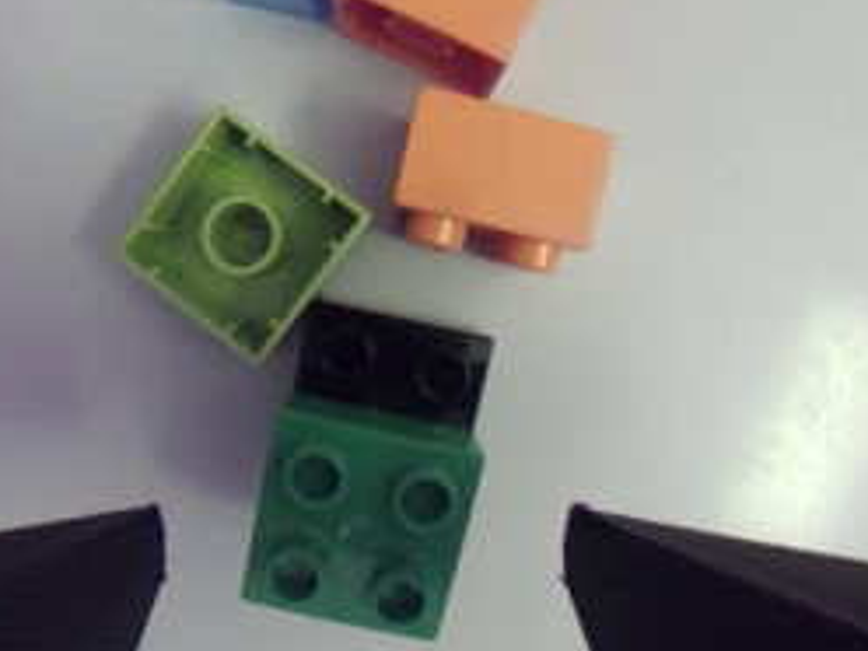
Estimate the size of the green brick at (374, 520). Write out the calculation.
Real span ≈ 3.1 cm
Opposite edges: (262, 495), (463, 540)
Span in the image = √((463 - 262)² + (540 - 495)²) = 206 px
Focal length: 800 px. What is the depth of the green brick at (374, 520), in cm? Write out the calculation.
Depth = focal length · real span / span in the image = 800 · 3.1 / 206 = 12.0 cm
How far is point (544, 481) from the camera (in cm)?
15.3
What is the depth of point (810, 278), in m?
0.15
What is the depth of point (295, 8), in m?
0.14
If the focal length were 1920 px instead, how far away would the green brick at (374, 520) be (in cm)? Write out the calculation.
Depth = focal length · real span / span in the image = 1920 · 3.1 / 206 = 28.9 cm
